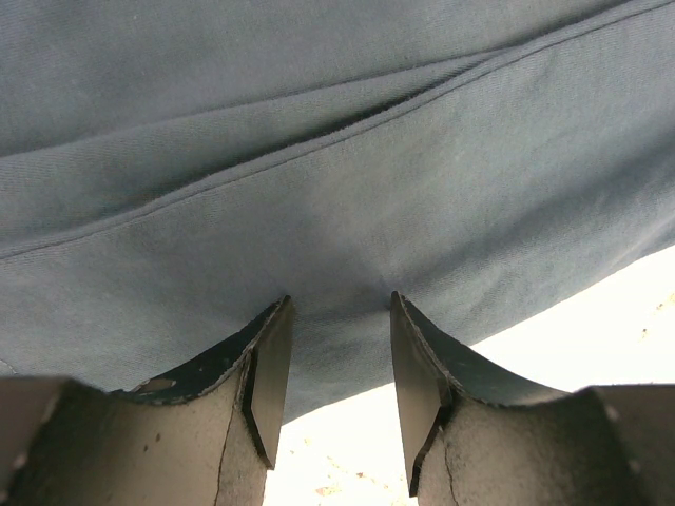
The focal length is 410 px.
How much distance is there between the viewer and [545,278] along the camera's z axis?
164mm

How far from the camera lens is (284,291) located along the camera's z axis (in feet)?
0.484

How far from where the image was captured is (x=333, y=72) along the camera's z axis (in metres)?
0.130

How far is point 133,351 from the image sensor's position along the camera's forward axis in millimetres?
145

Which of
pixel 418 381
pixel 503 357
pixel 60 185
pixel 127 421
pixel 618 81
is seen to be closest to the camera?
pixel 127 421

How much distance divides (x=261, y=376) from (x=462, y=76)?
0.108 m

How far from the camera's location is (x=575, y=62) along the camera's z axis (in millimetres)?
136

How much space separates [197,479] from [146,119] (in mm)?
104

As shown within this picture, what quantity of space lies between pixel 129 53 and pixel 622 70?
158mm

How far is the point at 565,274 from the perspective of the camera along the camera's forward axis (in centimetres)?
16.4

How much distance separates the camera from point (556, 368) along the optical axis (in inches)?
7.52

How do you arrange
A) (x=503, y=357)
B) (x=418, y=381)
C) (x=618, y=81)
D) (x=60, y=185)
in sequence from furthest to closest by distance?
(x=503, y=357), (x=618, y=81), (x=60, y=185), (x=418, y=381)

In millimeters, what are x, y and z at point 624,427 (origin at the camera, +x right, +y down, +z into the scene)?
(22, 13, 32)

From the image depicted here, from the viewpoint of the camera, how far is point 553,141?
0.482ft

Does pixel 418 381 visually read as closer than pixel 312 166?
Yes

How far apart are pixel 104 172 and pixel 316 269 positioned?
0.072 meters

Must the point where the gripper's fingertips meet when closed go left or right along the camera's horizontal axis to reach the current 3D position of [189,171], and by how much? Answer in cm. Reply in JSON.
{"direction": "left", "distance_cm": 4.6}

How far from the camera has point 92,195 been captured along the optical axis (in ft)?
0.403

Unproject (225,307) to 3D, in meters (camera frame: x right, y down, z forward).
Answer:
(-0.042, 0.019, 0.146)

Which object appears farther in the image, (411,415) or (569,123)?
(569,123)

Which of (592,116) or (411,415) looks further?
(592,116)

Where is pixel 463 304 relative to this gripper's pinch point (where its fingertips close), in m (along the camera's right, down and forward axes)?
(0.050, 0.001, 0.016)

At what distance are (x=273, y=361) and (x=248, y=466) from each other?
0.030m

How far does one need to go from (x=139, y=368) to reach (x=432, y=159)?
0.421 ft

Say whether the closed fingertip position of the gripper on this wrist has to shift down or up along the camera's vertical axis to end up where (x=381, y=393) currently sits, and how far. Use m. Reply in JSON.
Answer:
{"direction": "down", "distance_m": 0.041}

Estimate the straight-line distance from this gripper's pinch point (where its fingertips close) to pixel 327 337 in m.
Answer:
0.016

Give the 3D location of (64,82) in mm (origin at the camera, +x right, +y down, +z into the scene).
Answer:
(-79, -49, 116)
